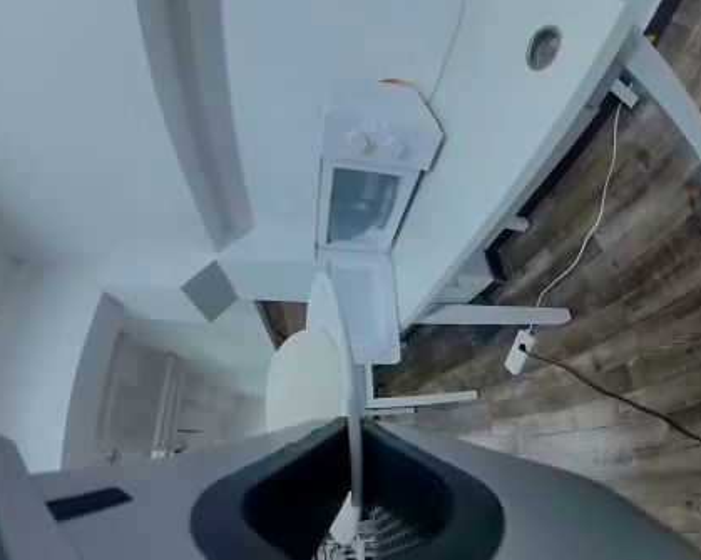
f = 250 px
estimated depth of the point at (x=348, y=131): 0.46 m
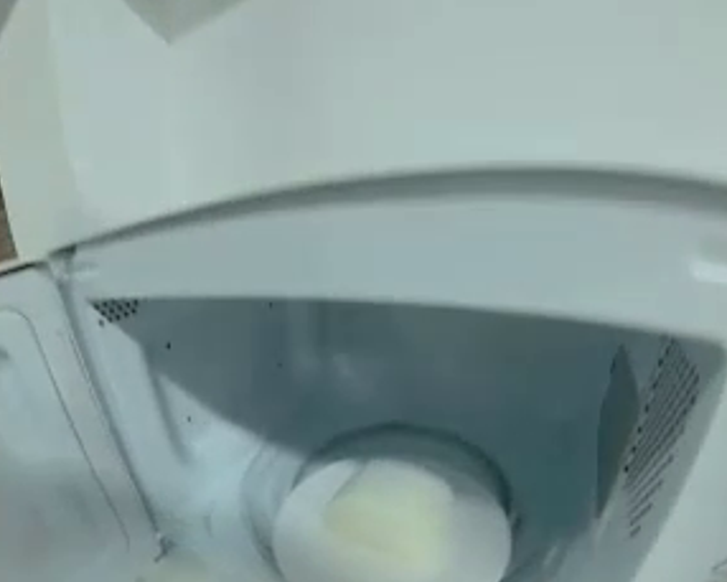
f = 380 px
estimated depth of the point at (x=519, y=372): 0.34 m
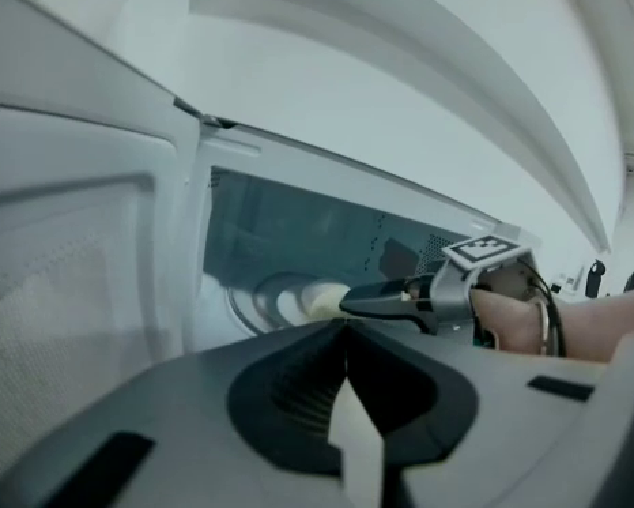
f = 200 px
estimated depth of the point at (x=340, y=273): 0.46 m
